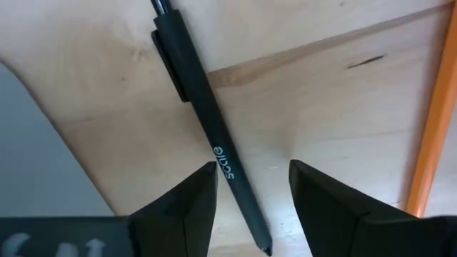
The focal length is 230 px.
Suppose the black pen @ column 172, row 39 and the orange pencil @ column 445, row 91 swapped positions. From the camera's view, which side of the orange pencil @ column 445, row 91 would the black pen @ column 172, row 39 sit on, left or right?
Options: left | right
right
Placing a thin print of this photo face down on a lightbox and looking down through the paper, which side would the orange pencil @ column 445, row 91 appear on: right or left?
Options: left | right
left
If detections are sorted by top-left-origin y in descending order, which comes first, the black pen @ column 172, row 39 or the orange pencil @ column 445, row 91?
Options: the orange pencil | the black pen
the orange pencil
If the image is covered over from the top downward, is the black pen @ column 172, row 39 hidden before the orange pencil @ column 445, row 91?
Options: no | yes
yes
